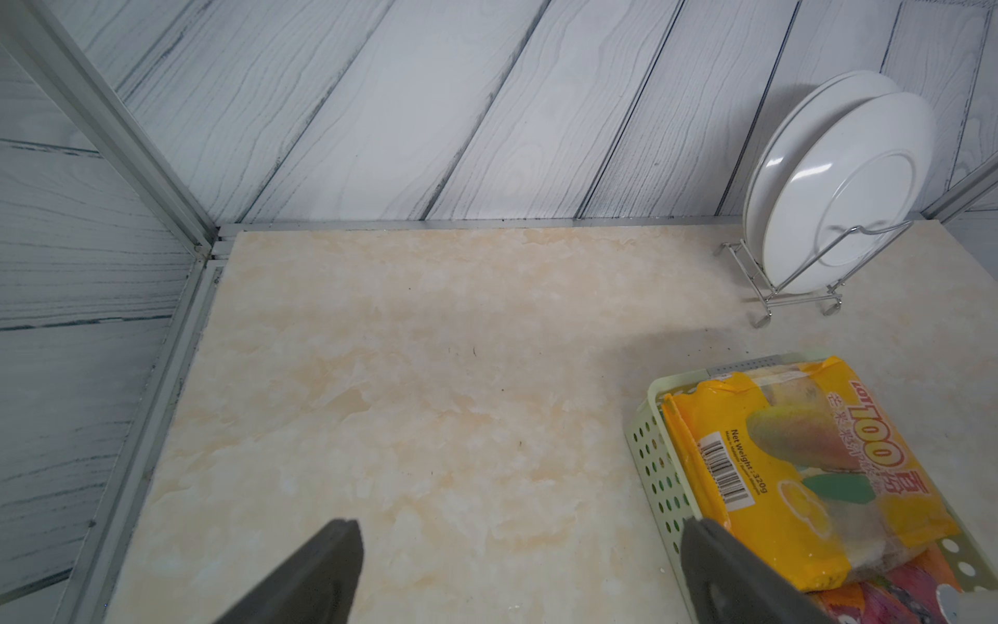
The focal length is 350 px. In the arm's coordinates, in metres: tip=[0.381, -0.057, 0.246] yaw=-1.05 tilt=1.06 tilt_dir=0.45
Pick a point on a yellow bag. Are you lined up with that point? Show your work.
Yellow bag: pixel (798, 462)
Where the gripper would land, going straight down: (479, 562)
Error right in the picture ≈ 0.218 m
Error up in the picture ≈ 0.051 m
Picture right, in the arm's axes = (cos(yaw), sin(yaw)) = (cos(-1.05), sin(-1.05)) = (0.498, -0.867)
Picture up, in the arm's axes = (-sin(yaw), cos(yaw)) = (0.867, 0.498)
Move = error right * picture right + error up * picture up = 0.218 * (0.498, -0.867) + 0.051 * (0.867, 0.498) = (0.153, -0.164) m
Goal = tip + move = (0.381, -0.057) + (0.153, -0.164) = (0.534, -0.221) m
Distance to move = sqrt(0.153^2 + (-0.164)^2) = 0.224 m
Lined up (within 0.02 m)? 0.224 >= 0.02, so no
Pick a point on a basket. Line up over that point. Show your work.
Basket: pixel (649, 443)
Where the gripper would land, going straight down: (479, 562)
Error right in the picture ≈ 0.145 m
Error up in the picture ≈ 0.083 m
Picture right, in the arm's axes = (cos(yaw), sin(yaw)) = (cos(-1.05), sin(-1.05)) = (0.498, -0.867)
Picture up, in the arm's axes = (-sin(yaw), cos(yaw)) = (0.867, 0.498)
Move = error right * picture right + error up * picture up = 0.145 * (0.498, -0.867) + 0.083 * (0.867, 0.498) = (0.144, -0.084) m
Goal = tip + move = (0.381, -0.057) + (0.144, -0.084) = (0.525, -0.141) m
Distance to move = sqrt(0.144^2 + (-0.084)^2) = 0.167 m
Lined up to begin with (within 0.02 m)? 0.167 >= 0.02, so no
